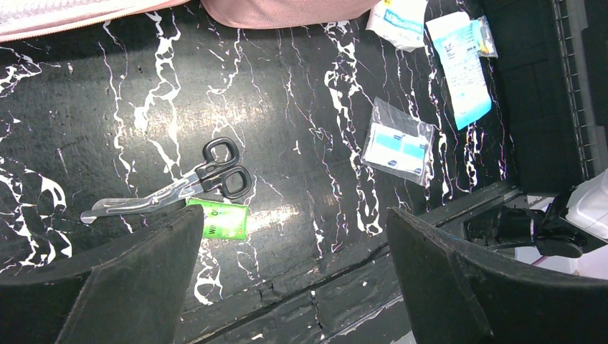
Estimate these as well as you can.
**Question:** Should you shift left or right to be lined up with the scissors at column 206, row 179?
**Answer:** left

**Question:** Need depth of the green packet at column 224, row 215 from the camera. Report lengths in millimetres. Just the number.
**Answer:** 288

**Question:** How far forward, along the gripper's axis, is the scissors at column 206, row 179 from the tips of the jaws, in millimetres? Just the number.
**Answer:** 105

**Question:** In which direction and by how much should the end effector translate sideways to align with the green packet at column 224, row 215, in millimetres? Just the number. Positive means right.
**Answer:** -66

